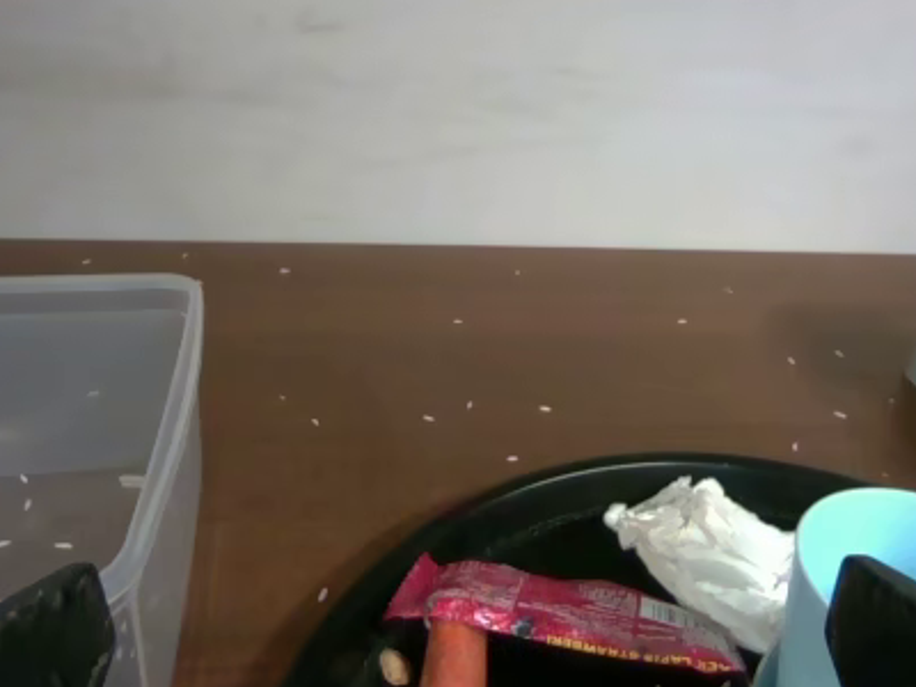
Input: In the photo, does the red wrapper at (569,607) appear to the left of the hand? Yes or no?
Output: no
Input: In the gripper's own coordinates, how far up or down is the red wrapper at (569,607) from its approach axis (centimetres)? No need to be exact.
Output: 13 down
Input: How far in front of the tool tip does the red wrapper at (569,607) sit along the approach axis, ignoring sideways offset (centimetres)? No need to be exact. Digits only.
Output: 13
